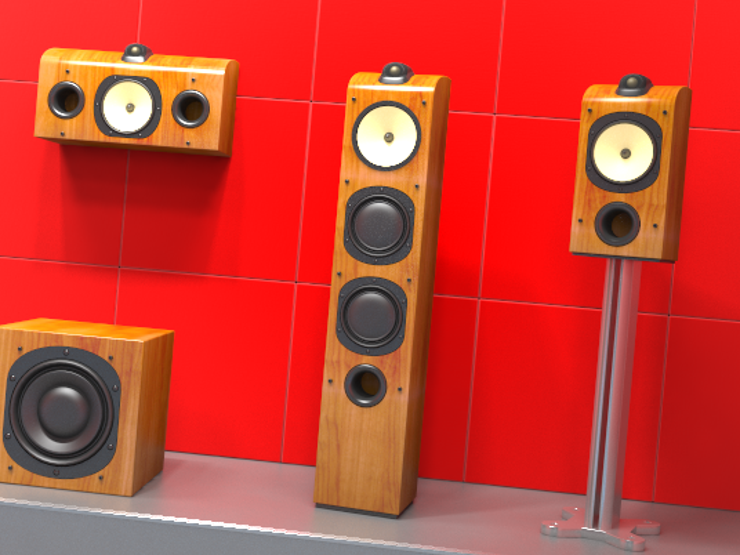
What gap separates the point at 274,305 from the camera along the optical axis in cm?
337

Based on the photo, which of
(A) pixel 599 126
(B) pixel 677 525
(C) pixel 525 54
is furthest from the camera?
(C) pixel 525 54

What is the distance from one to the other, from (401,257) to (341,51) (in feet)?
2.60

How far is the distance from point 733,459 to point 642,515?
0.35 metres

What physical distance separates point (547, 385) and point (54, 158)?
4.92 feet

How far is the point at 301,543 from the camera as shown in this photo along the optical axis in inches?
102

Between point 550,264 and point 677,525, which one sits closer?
point 677,525

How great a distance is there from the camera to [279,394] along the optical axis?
338cm

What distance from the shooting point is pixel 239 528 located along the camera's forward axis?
8.49ft

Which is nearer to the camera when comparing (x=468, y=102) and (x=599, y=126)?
(x=599, y=126)

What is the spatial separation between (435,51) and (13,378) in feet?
4.67

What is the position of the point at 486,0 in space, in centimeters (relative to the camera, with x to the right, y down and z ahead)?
(31, -75, 333)

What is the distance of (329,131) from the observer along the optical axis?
3.35 meters

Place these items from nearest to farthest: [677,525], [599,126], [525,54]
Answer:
[599,126]
[677,525]
[525,54]

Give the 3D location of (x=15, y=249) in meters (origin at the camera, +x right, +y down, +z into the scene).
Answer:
(-1.00, -0.08, 3.40)

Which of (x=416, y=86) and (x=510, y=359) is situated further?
(x=510, y=359)

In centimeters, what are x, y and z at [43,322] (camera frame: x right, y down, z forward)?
(-81, 11, 301)

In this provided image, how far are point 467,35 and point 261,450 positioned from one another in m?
1.27

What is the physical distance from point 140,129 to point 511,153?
39.2 inches

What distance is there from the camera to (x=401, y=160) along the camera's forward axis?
2.81m

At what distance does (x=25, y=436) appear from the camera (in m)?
2.79

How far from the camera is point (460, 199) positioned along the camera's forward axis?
334 cm

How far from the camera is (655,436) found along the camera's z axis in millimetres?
3337
